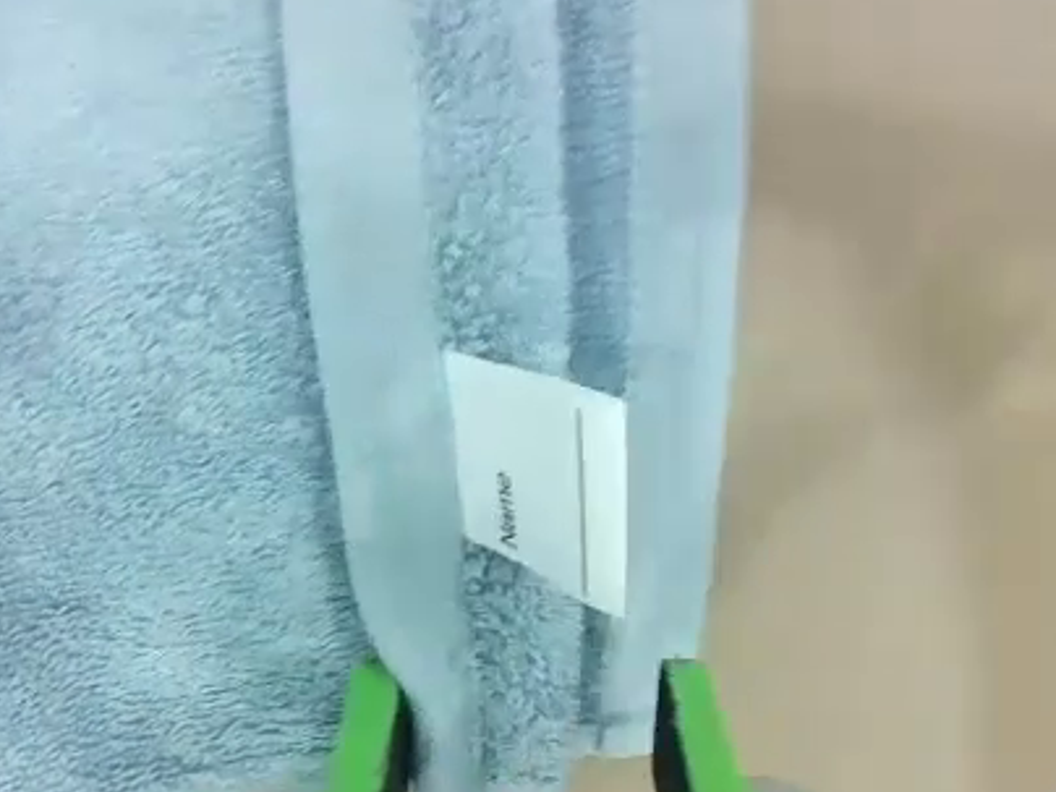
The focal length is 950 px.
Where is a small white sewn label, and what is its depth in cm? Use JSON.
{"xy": [539, 440], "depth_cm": 13.4}
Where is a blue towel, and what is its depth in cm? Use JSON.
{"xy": [111, 165], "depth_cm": 12.0}
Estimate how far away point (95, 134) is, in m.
0.118
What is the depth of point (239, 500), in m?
0.143
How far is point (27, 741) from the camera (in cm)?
15.2
